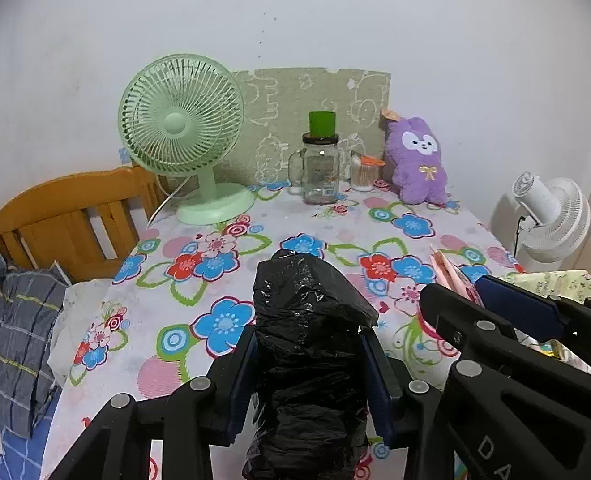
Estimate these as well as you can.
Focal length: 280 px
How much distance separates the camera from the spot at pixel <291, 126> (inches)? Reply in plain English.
Along the camera's viewing axis, the spot at pixel <291, 126> is 23.8in out.
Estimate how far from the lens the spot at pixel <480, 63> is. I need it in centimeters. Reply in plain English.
The depth of the spot at pixel <480, 63> is 49.9cm.
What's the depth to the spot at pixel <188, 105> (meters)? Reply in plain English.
From where the picture was taken, the spot at pixel <188, 105> is about 0.359m away.
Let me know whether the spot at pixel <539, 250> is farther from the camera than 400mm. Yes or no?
yes
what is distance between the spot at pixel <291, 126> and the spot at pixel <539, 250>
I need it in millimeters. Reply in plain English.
The vector from the spot at pixel <291, 126> to the spot at pixel <539, 250> has a length of 765mm.
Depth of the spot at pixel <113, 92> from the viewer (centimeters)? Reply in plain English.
Seen from the camera, the spot at pixel <113, 92> lies at a depth of 49.7cm.
